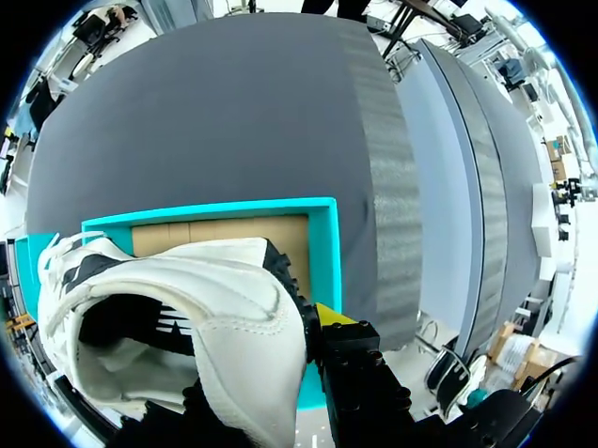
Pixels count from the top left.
Where along the depth axis is the point at (217,274), counting from the camera? A rough figure will do. Reply in plain English. The z-distance from the camera to the point at (217,274) is 76 millimetres.
Camera distance of the point at (289,193)? A rough figure will do. Reply in plain English. The point at (289,193) has a depth from the camera of 339 millimetres.
which is nearer, the point at (311,387) or the point at (291,162)
Reply in plain English. Of the two, the point at (311,387) and the point at (291,162), the one nearest the camera is the point at (311,387).
Checking: how far is the point at (304,100) from the point at (291,162)? A rough figure will do. Reply in plain English. The point at (291,162) lies at a distance from the point at (304,100) of about 146 millimetres.
Camera-to-point at (433,162) range? A rough figure will do. Reply in plain English. The photo places the point at (433,162) at a depth of 612 millimetres.
I'd like the distance from the camera to the point at (304,100). A rough figure will do. Reply in plain English. The point at (304,100) appears at a camera distance of 347 millimetres.
i need the depth for the point at (199,289)
A rough figure will do. Reply in plain English. The estimated depth of the point at (199,289) from the camera is 65 millimetres.
